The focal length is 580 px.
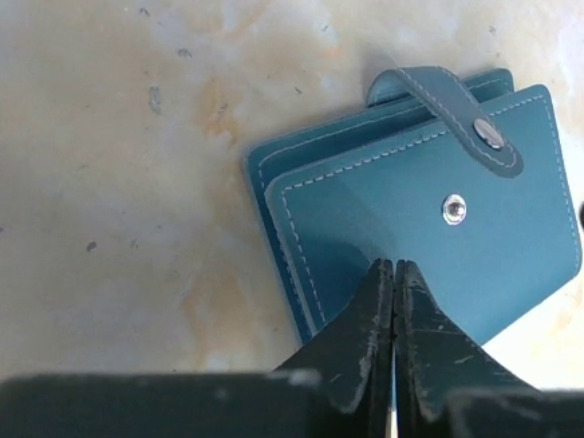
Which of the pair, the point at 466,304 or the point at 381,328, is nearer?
the point at 381,328

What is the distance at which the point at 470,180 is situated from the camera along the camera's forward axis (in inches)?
6.44

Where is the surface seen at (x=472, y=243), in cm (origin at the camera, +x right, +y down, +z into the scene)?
(5.3, 0.7, 16.6)

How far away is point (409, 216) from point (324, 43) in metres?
0.052

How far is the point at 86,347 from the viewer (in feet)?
0.433

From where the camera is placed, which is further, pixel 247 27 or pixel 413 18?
pixel 413 18

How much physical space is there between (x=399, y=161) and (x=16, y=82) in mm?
88

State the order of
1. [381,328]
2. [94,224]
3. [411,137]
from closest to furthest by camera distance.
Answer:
1. [381,328]
2. [94,224]
3. [411,137]

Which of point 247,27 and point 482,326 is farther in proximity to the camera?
point 482,326

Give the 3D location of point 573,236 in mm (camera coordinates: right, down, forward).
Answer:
(97, 6, 186)

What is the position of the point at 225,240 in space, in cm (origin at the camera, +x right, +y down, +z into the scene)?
(-1.5, 0.5, 14.6)

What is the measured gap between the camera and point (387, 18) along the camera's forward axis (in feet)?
0.548

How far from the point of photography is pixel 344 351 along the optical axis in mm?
88

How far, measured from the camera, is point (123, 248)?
0.135 meters

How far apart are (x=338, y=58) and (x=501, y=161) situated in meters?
0.054

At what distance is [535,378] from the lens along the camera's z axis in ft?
0.678

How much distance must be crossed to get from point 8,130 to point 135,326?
4.8 cm

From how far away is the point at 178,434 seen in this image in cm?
3.3

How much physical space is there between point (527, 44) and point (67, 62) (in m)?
0.152

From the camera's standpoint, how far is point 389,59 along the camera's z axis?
168 mm

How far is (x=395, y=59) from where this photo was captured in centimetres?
16.9

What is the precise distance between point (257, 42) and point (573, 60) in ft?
0.452

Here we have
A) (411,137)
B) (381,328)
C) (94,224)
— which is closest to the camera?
(381,328)
